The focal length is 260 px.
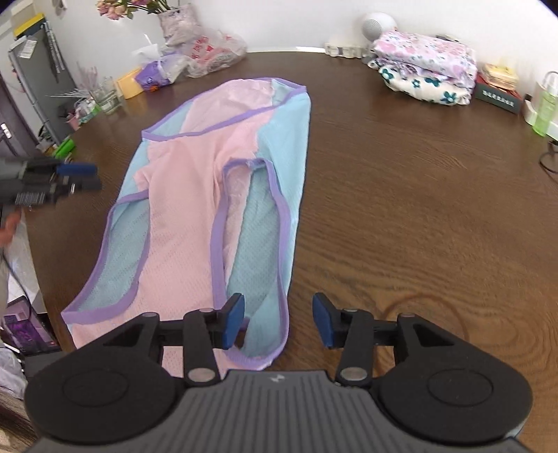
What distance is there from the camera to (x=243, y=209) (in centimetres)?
25.1

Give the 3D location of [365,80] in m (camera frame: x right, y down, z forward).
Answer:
(0.162, -0.293, 0.408)

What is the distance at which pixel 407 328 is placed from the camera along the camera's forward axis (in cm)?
7.4

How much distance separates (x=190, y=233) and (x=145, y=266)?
0.187 ft

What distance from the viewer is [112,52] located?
3.601ft

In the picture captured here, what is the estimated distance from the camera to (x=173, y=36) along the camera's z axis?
586mm

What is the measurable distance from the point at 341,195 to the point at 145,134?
36.5 cm

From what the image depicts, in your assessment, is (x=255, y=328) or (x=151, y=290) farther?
(x=151, y=290)

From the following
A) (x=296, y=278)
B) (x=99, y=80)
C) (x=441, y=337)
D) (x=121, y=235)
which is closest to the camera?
(x=441, y=337)

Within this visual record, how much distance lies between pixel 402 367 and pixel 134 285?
0.787 ft

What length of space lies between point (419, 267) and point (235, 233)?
0.162 meters

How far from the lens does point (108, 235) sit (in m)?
0.273

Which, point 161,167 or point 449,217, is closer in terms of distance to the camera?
point 449,217

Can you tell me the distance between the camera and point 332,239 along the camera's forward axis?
0.711 ft

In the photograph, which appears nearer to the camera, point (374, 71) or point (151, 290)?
point (151, 290)

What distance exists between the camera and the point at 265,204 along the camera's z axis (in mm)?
248

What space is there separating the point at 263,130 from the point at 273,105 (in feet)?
0.280

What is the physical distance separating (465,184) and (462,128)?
0.439ft

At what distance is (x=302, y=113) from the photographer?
350 mm

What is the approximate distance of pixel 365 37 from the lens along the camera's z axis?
472mm

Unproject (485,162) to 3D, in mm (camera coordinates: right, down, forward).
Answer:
(257, -93, 240)

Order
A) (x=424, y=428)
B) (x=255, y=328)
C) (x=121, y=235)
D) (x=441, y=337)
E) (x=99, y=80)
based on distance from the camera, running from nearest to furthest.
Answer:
(x=424, y=428) < (x=441, y=337) < (x=255, y=328) < (x=121, y=235) < (x=99, y=80)

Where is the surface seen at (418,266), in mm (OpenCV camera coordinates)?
(111, 24, 186)
